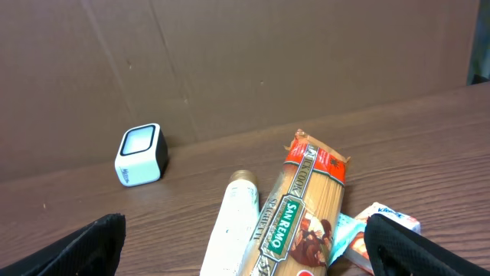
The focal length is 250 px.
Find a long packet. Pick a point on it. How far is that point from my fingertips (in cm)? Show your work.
Where the fingertips would meet: pixel (242, 228), depth: about 9.5 cm
Long packet: pixel (288, 250), depth: about 22.8 cm
Ahead = object depth - fingertip depth = 22.8 - 9.5 = 13.3 cm
Right of the fingertips: about 4.2 cm
Down from the fingertips: about 7.0 cm
Distance = sqrt(ahead^2 + right^2 + down^2) = sqrt(13.3^2 + 4.2^2 + 7.0^2) = 15.6 cm
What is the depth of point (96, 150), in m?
0.688
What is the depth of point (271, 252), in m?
0.225
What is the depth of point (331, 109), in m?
0.606
